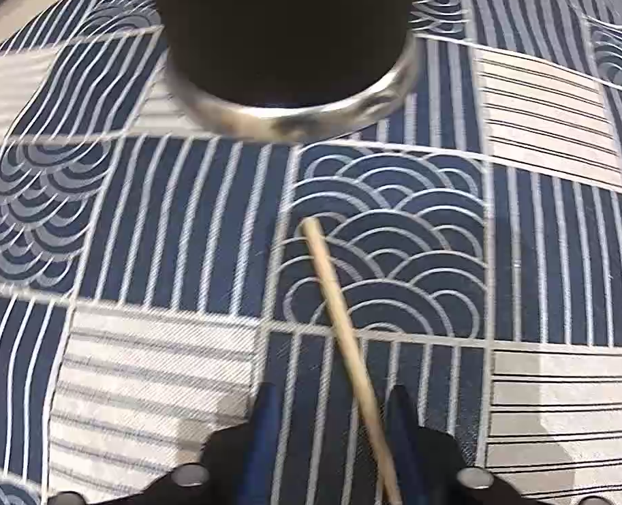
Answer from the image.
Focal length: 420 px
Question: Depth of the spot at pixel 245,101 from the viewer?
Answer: 5.9 inches.

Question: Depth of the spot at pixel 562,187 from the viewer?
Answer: 6.0 inches.

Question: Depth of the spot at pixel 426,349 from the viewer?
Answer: 5.1 inches.

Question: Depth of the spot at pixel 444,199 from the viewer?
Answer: 5.9 inches.

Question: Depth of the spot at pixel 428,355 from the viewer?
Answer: 5.1 inches.

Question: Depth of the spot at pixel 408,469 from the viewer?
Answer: 3.4 inches.

